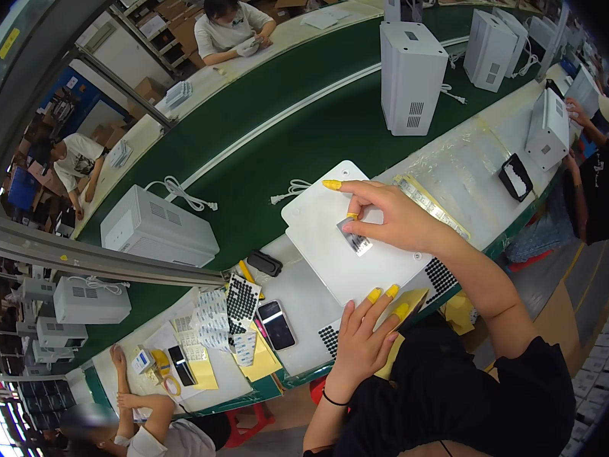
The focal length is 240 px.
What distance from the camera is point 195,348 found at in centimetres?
66.7

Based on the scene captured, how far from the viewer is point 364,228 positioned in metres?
0.285

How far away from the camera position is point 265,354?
628 mm

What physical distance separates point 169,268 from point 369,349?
1.928 ft

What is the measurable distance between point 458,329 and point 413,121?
1.088 m

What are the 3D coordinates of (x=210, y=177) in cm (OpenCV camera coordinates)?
(-35.4, -19.4, 82.7)

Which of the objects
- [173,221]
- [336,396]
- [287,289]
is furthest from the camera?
[287,289]

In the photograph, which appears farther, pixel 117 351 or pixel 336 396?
pixel 117 351

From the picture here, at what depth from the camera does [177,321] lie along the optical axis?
0.701 m

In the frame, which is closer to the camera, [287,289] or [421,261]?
[421,261]

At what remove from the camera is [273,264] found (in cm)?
67.0

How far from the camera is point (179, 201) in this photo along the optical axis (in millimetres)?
791

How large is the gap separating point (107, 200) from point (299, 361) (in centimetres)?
130.4

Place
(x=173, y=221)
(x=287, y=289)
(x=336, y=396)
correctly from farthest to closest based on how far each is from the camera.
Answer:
(x=287, y=289) > (x=173, y=221) > (x=336, y=396)

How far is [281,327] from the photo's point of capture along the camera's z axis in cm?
62.8

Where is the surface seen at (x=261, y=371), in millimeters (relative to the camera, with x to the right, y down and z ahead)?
(-125, 437, 615)

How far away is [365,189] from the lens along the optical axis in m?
0.267

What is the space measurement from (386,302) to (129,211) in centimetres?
56.4

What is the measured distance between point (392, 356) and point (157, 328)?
83.0 cm

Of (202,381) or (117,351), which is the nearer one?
(202,381)

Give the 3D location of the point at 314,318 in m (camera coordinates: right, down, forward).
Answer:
(0.031, 0.252, 0.631)

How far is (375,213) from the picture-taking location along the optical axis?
0.320m

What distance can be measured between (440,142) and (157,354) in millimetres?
1258
